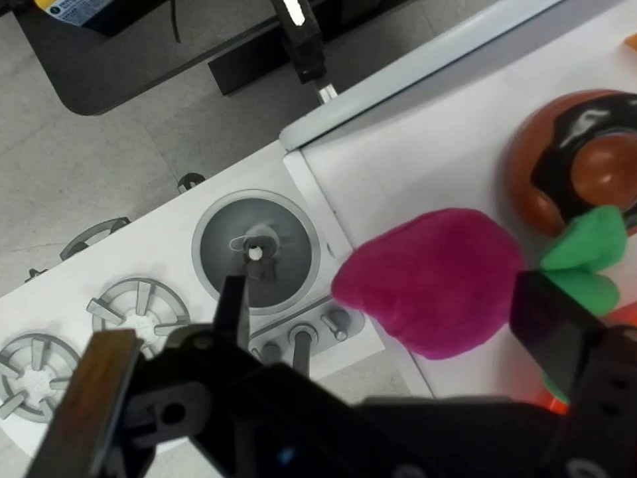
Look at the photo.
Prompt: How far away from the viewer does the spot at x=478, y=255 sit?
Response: The spot at x=478, y=255 sits 18.0 cm from the camera.

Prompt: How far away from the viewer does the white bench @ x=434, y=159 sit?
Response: The white bench @ x=434, y=159 sits 21.1 cm from the camera.

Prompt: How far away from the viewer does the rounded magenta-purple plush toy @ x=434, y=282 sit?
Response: The rounded magenta-purple plush toy @ x=434, y=282 sits 17.7 cm from the camera.

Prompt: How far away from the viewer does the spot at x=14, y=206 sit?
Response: The spot at x=14, y=206 sits 107.0 cm from the camera.

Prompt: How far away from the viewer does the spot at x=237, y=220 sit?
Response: The spot at x=237, y=220 sits 63.4 cm from the camera.

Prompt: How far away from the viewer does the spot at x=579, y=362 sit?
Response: The spot at x=579, y=362 sits 13.1 cm from the camera.

